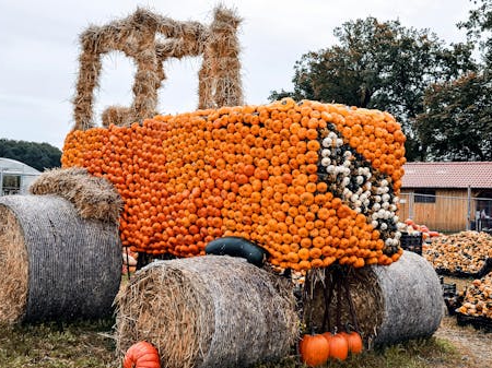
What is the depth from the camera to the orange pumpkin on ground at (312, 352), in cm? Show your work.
Edge pixels: (314, 334), (314, 366)
Physical size parallel to the image plane ≈ 28.9 cm
Size in the image = 366 - 334 = 32 px
Focal length ≈ 600 px
Depth = focal length · physical size / size in the image = 600 · 28.9 / 32 = 541.9 cm
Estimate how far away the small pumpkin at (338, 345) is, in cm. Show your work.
Edge pixels: (338, 333), (338, 360)
Physical size parallel to the image plane ≈ 24.3 cm
Size in the image = 360 - 333 = 27 px
Depth = focal length · physical size / size in the image = 600 · 24.3 / 27 = 540.0 cm
